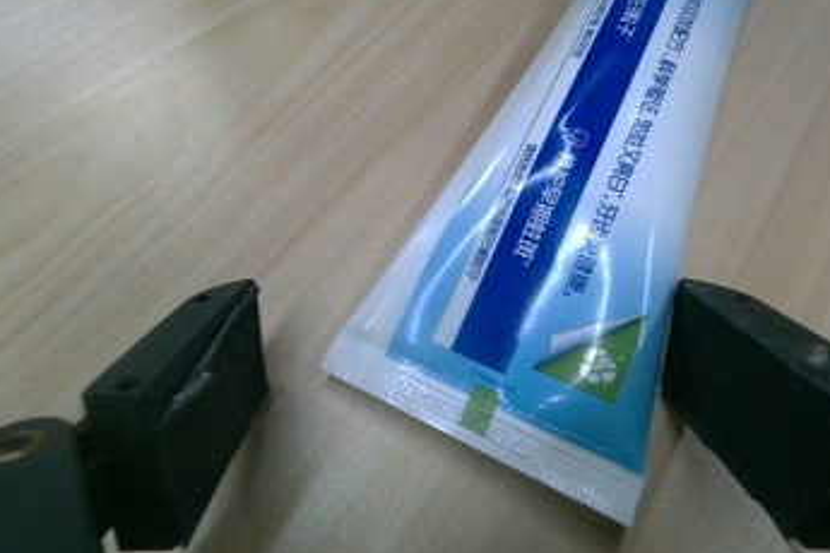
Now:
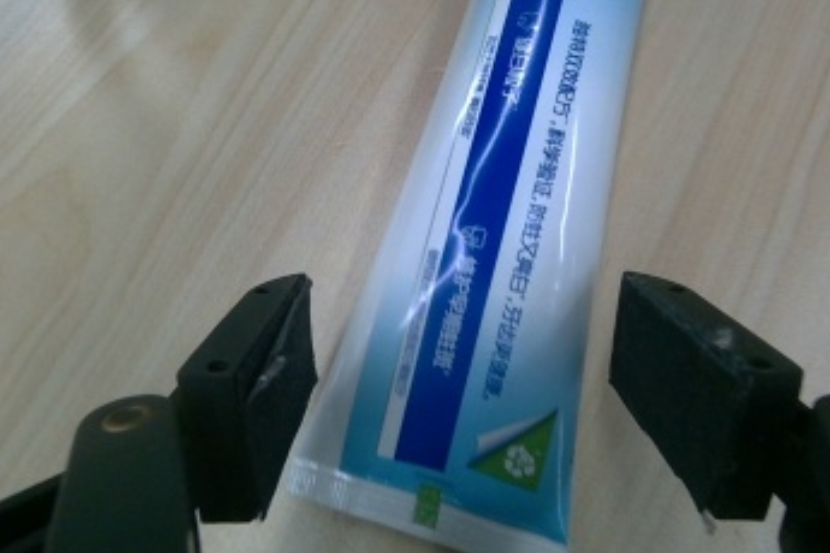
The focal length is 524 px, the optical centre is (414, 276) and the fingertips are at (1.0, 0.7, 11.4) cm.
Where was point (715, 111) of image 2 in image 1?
[813, 115]
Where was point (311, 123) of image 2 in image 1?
[417, 78]
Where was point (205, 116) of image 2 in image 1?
[316, 61]
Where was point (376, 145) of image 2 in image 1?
[478, 102]
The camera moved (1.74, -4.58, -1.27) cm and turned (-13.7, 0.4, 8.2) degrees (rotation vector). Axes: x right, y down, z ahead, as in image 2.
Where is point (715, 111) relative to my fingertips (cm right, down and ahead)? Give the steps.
Same point in image 1: (813, 115)
Lens distortion: small
Corrected for the turn = (813, 115) rotated by (13.7, -0.4, -8.2) degrees = (818, -100)
Shift in y = -100 - 111 = -211 px
Pixels from centre = -100 - 276 = -376 px
Depth = (focal length * move down - pixels from centre * move ahead) / shift = (524 * (-4.58) - (-376) * (-1.27)) / (-211) = (-2399.92 - 477.52) / (-211) = -2877.44 / (-211) = 13.6 cm
Right of the camera = (x - centre x) * depth / focal length = (715 - 414) * 13.6 / 524 = 7.8 cm
Down from the camera = (y - centre y) * depth / focal length = (111 - 276) * 13.6 / 524 = -4.3 cm
From the fingertips = (right, down, depth) - fingertips = (7.8, -4.3, 13.6) - (1.0, 0.7, 11.4) = (6.8, -5.0, 2.2) cm
Between the fingers? no
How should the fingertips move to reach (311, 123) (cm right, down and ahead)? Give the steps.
Same point in image 1: (417, 78)
Lens distortion: small
Corrected for the turn = (417, 78) rotated by (13.7, -0.4, -8.2) degrees = (372, -80)
Shift in y = -80 - 123 = -203 px
Pixels from centre = -80 - 276 = -356 px
Depth = (focal length * move down - pixels from centre * move ahead) / shift = (524 * (-4.58) - (-356) * (-1.27)) / (-203) = (-2399.92 - 452.12) / (-203) = -2852.04 / (-203) = 14.0 cm
Right of the camera = (x - centre x) * depth / focal length = (311 - 414) * 14.0 / 524 = -2.8 cm
Down from the camera = (y - centre y) * depth / focal length = (123 - 276) * 14.0 / 524 = -4.1 cm
From the fingertips = (right, down, depth) - fingertips = (-2.8, -4.1, 14.0) - (1.0, 0.7, 11.4) = (-3.8, -4.8, 2.6) cm
Between the fingers? no
